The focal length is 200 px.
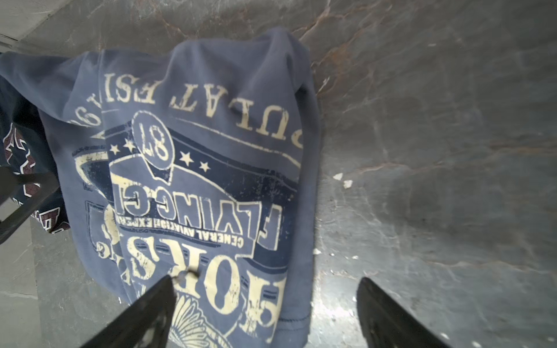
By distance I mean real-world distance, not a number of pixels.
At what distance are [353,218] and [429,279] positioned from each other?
5.1 cm

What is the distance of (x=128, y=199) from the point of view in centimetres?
15.9

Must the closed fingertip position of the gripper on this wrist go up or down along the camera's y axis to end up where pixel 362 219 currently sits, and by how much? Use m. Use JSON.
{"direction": "up", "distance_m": 0.022}

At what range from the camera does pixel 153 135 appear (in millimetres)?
131

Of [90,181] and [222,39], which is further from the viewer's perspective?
[90,181]

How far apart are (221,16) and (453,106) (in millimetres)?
175

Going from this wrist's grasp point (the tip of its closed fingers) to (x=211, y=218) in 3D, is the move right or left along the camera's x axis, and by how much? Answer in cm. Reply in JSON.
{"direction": "left", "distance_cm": 3.9}

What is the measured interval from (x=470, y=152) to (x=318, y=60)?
0.325 feet

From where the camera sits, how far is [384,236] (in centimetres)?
12.2

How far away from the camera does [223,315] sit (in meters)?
0.149

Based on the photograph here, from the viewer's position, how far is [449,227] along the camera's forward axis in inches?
4.25

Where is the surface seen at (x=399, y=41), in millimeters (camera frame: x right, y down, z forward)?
(74, -71, 112)

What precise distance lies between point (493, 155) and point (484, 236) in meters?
0.040

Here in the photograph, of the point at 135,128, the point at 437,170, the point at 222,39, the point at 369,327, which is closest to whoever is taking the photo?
the point at 369,327

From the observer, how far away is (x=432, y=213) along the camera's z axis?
0.111m

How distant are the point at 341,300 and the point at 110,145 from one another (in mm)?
202

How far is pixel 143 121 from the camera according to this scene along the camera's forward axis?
131mm

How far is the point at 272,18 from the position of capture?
0.144m

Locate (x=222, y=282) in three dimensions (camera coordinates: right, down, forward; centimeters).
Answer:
(-3.5, 7.6, 14.5)

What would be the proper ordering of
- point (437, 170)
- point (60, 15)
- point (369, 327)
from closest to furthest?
point (369, 327) < point (437, 170) < point (60, 15)

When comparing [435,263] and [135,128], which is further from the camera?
[135,128]

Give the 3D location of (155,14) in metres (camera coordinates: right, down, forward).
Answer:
(-0.114, -0.150, 0.196)

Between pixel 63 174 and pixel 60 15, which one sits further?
pixel 60 15

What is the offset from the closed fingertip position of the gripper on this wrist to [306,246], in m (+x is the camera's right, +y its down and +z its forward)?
(0.028, 0.000, 0.047)

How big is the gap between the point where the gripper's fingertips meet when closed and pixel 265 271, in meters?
0.040

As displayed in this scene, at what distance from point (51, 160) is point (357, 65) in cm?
33.2

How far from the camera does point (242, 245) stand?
134 mm
